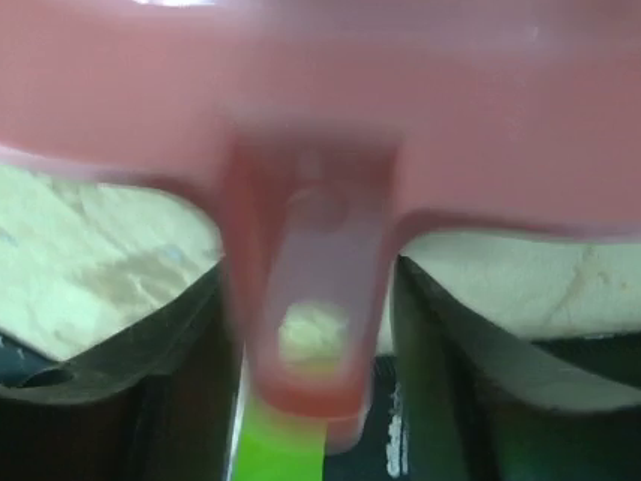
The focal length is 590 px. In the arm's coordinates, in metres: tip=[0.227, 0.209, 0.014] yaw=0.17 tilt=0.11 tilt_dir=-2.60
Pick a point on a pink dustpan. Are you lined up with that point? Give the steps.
Pink dustpan: pixel (361, 39)
Spot straight below the gripper: (316, 268)
Gap right in the picture ≈ 0.008 m
Gap up in the picture ≈ 0.069 m
Picture right, in the arm's axes = (cos(yaw), sin(yaw)) = (cos(0.17), sin(0.17)) = (0.986, 0.169)
Picture up, in the arm's axes = (-sin(yaw), cos(yaw)) = (-0.169, 0.986)
Move = gap right × picture right + gap up × picture up = 0.008 × (0.986, 0.169) + 0.069 × (-0.169, 0.986) = (-0.004, 0.069) m
New position = tip + move = (0.227, 0.209) + (-0.004, 0.069) = (0.223, 0.278) m
Length of the move = √((-0.004)² + 0.069²) = 0.069 m
Lined up (within 0.02 m)? 0.069 ≥ 0.02, so no
